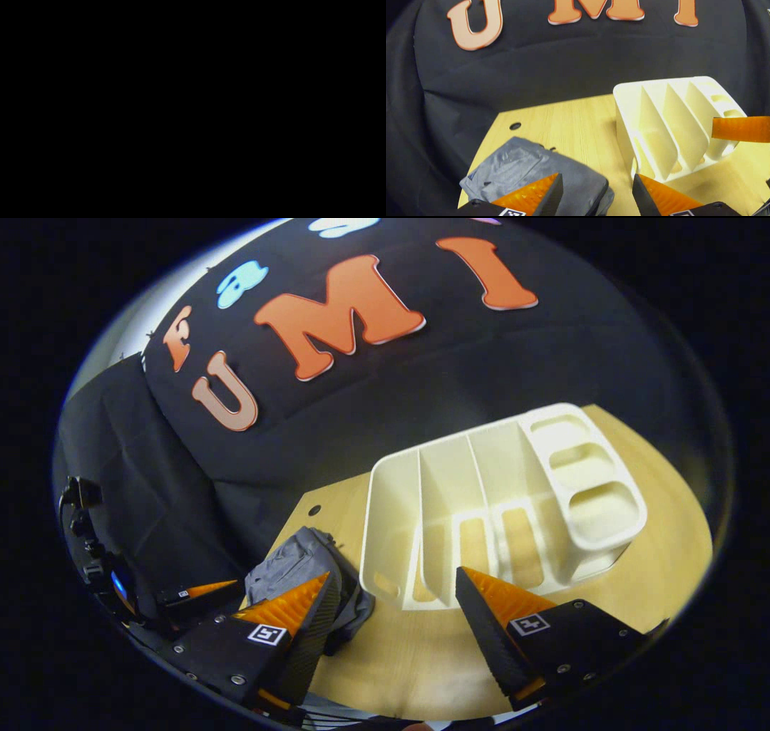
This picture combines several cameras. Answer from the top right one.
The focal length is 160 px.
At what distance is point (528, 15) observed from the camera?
465 mm

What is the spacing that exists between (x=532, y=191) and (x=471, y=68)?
2.378 feet

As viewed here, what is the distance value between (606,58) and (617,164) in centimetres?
46.8

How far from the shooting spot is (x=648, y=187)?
102 mm

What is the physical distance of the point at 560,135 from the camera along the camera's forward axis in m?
0.53

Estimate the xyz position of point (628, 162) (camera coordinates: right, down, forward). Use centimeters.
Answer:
(11.6, 14.3, 32.6)

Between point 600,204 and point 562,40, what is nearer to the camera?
point 600,204

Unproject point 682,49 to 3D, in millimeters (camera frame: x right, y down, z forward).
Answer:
(473, -321, 557)

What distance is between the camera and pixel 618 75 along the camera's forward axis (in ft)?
2.20

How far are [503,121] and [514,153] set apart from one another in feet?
1.06

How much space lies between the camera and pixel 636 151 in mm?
254

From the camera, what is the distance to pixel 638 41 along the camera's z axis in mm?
562

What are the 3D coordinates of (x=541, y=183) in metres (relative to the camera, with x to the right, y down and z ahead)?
(-0.035, 0.075, 0.121)

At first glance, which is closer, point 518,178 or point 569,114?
point 518,178

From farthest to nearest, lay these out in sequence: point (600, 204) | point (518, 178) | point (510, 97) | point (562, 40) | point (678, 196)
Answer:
point (510, 97) > point (562, 40) > point (518, 178) > point (600, 204) > point (678, 196)

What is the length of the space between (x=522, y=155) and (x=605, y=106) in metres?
0.39

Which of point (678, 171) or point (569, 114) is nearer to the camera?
point (678, 171)

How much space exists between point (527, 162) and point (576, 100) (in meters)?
0.42

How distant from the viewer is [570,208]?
22.2cm

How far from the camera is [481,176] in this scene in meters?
0.34

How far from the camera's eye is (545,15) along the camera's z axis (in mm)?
475

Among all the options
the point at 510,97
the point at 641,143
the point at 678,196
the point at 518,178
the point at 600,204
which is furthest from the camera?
the point at 510,97

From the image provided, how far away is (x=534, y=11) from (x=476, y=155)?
0.65 meters
